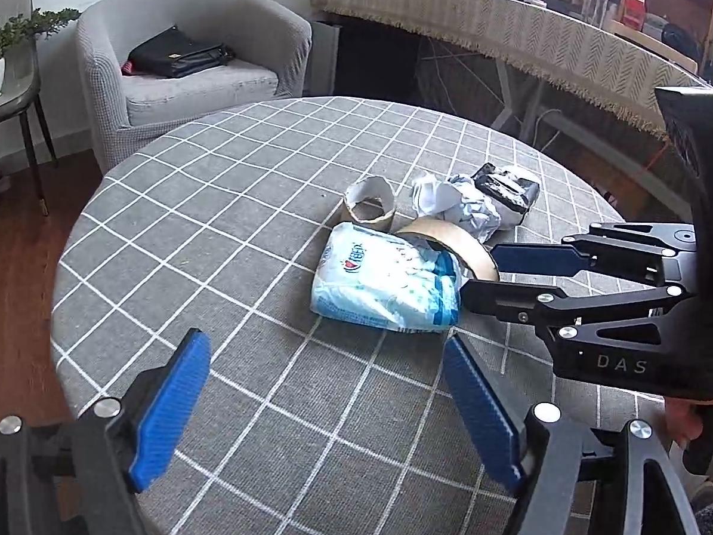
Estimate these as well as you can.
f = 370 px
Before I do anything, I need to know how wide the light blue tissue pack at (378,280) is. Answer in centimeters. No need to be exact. Approximately 7 cm.
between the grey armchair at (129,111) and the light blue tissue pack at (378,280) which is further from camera My answer is the grey armchair.
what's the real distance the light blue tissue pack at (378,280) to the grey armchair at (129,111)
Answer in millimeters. I get 942 mm.
